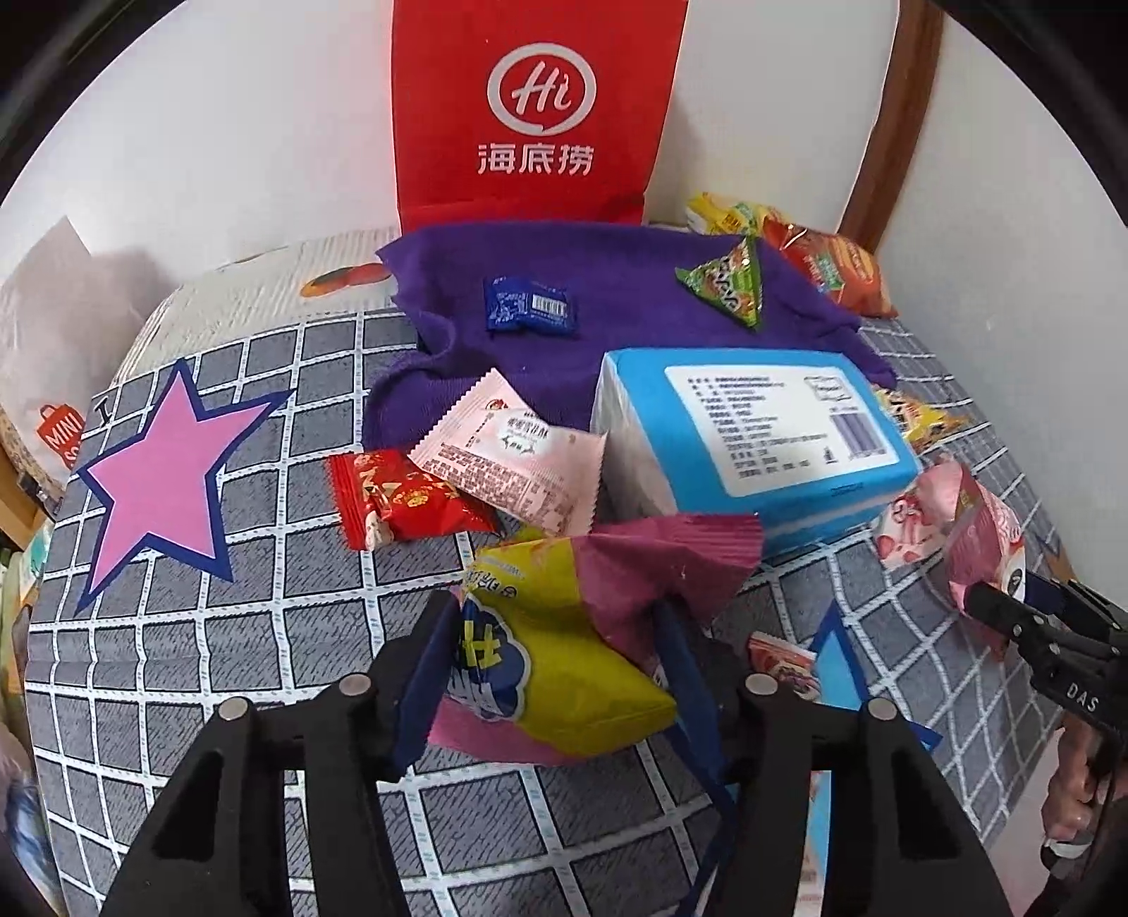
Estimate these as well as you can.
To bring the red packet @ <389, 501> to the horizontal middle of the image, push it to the right.
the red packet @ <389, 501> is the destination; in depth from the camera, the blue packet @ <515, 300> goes closer
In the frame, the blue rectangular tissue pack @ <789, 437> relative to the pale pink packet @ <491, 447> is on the right.
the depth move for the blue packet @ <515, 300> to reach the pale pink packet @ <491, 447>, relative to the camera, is closer
